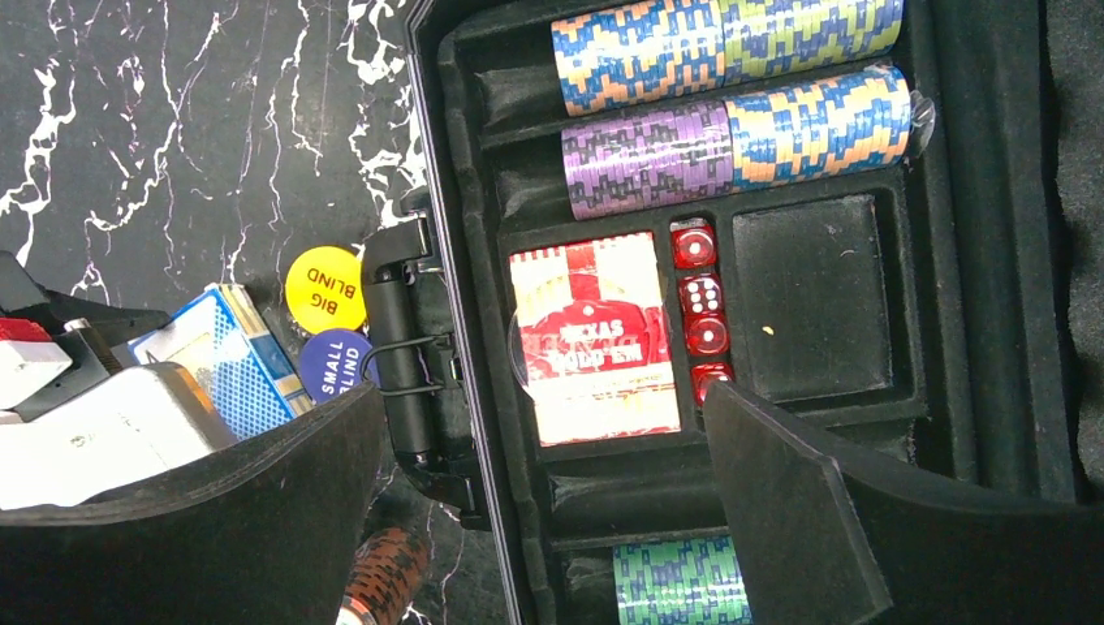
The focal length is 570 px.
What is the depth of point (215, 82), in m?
0.30
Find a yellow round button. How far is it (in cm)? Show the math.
Location: (323, 276)
Endpoints: (319, 248), (329, 328)
Size in the image = √((329 − 319)² + (328 − 248)²) = 81 px
Real size ≈ 4.3 cm
Distance from the camera = focal length × real size / size in the image = 570 × 4.3 / 81 = 30.3 cm
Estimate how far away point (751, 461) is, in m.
0.12
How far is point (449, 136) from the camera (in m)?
0.24
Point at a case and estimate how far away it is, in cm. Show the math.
Location: (906, 279)
Endpoints: (373, 322), (1055, 269)
Size in the image = √((1055 − 373)² + (322 − 269)²) = 684 px
Real size ≈ 28.1 cm
Distance from the camera = focal length × real size / size in the image = 570 × 28.1 / 684 = 23.4 cm
